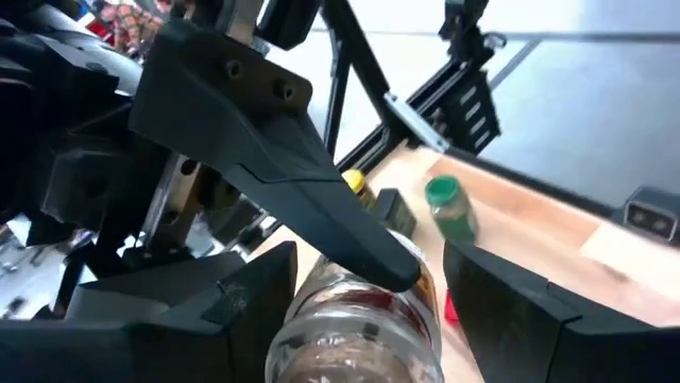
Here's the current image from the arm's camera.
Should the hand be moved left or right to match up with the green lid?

right

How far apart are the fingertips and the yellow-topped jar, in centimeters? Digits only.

43.4

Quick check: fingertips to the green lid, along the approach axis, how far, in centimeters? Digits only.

31.2

